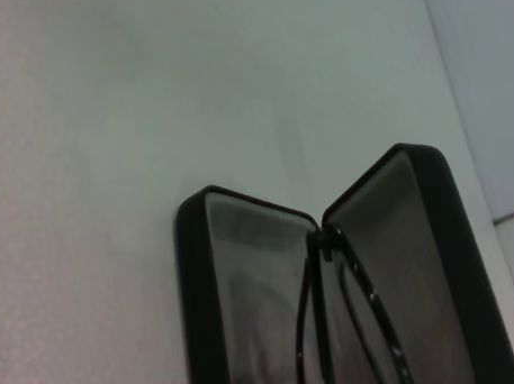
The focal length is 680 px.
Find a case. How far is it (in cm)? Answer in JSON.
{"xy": [377, 294], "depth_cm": 23.2}
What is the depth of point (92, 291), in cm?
19.0
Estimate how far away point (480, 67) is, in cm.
49.5
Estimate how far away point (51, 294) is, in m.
0.180
